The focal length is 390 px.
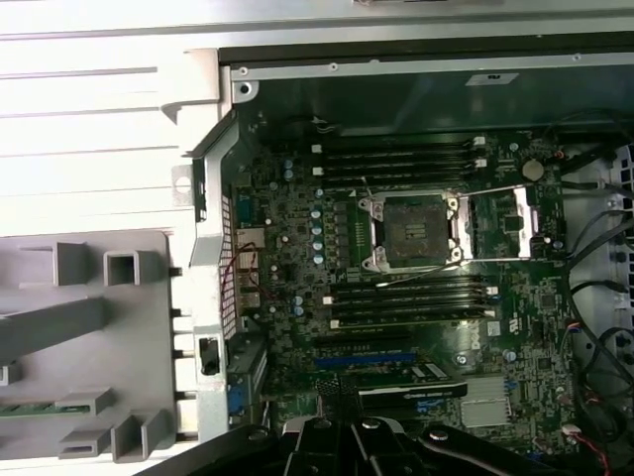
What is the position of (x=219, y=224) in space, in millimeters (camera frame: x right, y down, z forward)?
(-55, -10, 226)

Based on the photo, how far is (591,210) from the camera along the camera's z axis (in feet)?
1.26

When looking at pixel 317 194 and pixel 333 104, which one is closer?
pixel 333 104

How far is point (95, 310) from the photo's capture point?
360mm

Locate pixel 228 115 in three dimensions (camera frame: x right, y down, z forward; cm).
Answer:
(-4.9, -7.1, 22.0)

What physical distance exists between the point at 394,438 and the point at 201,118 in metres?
0.18

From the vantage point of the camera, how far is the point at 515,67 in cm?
21.7

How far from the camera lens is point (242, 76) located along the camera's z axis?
8.49 inches

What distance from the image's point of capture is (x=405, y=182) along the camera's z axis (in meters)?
0.36

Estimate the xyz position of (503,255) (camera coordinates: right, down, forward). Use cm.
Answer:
(17.6, 1.2, 36.6)

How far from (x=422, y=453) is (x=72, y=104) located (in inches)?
16.98

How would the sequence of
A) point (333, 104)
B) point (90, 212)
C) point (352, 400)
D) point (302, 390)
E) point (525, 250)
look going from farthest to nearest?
point (90, 212)
point (302, 390)
point (525, 250)
point (333, 104)
point (352, 400)

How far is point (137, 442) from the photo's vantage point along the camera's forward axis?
13.73 inches

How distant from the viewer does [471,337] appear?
0.36m

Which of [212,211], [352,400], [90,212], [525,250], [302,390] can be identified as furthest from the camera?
[90,212]

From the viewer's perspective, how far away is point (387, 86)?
24.1 centimetres

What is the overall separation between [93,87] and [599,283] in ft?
1.74

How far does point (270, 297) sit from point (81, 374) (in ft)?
0.65

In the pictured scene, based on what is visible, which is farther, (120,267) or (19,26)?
(19,26)

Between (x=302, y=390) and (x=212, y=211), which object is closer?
(x=212, y=211)

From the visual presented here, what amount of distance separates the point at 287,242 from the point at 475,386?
21.5 centimetres

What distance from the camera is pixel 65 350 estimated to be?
369 mm

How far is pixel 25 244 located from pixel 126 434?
20.3 cm
